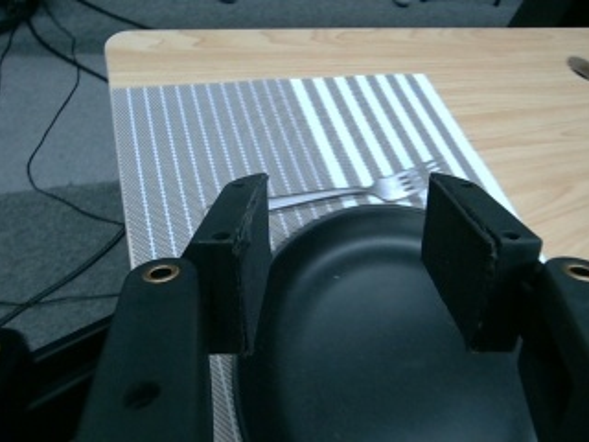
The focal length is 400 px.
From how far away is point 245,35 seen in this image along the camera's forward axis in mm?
401

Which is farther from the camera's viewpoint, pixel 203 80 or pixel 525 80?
pixel 525 80

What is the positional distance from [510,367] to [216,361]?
0.611 feet

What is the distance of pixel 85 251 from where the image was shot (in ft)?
3.113

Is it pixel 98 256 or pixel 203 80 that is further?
pixel 98 256

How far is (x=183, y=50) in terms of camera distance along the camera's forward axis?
0.376 meters

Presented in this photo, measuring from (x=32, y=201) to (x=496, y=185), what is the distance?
3.398 feet

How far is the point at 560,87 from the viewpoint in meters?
0.449

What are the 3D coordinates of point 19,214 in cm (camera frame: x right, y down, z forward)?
(-63.8, -1.5, 97.4)

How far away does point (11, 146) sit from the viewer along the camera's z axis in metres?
1.074

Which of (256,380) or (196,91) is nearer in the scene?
(256,380)

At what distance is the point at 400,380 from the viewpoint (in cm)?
23.8

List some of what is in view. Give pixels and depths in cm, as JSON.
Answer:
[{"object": "fork", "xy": [367, 190], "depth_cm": 31.7}, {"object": "plate", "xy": [376, 339], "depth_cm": 24.9}]

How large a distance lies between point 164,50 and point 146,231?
0.624ft

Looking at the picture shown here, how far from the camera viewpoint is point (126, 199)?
0.284m

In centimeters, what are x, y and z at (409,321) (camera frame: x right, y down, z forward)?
(7.6, 6.6, 25.8)

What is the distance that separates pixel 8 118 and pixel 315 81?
108.3cm

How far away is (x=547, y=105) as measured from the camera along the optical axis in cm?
42.3
